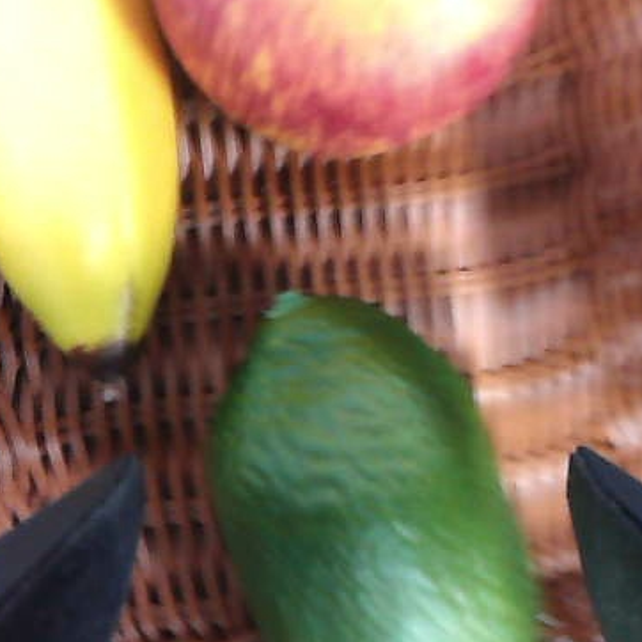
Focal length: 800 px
> Which vertical rule-of-thirds line is the yellow banana farther from: left or right?
right
> With y measured upward from the image's bottom edge, is the y of the dark green avocado less than the y of the yellow banana?
yes
> Would a robot that believes the yellow banana is further left than the dark green avocado in this view be mistaken?
no
